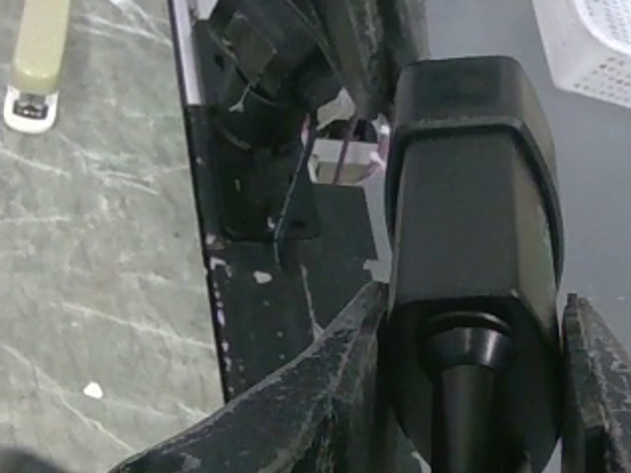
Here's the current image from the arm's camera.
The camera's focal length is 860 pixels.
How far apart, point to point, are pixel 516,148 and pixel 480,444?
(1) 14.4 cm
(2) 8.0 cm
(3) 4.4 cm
3
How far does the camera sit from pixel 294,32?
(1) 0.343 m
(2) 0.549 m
2
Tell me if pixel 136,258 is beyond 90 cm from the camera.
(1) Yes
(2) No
2
